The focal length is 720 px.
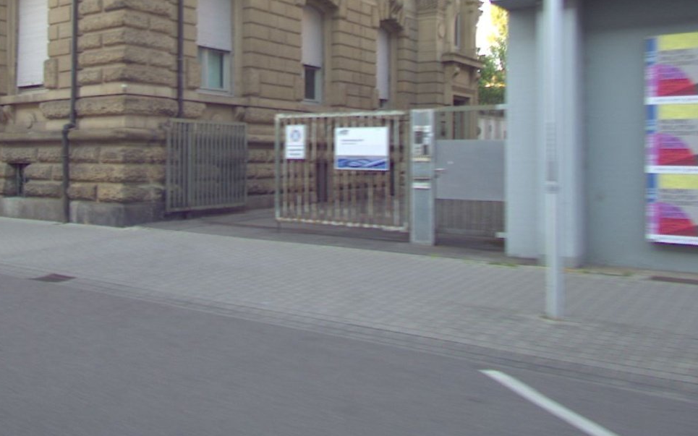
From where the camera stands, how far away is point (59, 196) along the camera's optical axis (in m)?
15.0

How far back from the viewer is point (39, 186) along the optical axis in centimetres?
1535

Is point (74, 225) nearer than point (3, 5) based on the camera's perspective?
Yes

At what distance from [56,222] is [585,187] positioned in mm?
10601

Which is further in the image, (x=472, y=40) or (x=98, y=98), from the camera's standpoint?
(x=472, y=40)

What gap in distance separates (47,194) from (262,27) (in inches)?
271

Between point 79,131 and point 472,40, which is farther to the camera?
point 472,40

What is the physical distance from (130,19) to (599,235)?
918 cm

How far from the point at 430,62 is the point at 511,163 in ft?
50.6

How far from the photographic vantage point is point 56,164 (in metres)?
15.1

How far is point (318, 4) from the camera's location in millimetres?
20978

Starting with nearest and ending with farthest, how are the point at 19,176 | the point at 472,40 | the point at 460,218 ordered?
the point at 460,218 < the point at 19,176 < the point at 472,40

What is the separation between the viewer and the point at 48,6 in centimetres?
1520

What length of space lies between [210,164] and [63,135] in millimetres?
3440

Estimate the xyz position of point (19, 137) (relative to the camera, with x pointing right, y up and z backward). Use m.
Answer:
(-7.56, 1.76, -15.55)

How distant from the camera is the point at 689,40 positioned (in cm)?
962

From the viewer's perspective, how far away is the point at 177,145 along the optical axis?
49.8 feet

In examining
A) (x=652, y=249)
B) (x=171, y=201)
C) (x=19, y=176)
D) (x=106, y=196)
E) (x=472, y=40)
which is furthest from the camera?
(x=472, y=40)

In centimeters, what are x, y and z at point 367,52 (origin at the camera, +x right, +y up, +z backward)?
(58, 504, -2288)

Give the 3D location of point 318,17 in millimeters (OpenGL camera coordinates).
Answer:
(-852, 5775, -21340)

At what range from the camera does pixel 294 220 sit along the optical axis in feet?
51.9

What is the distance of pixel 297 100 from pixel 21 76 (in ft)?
24.0

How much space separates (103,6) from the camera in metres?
14.0
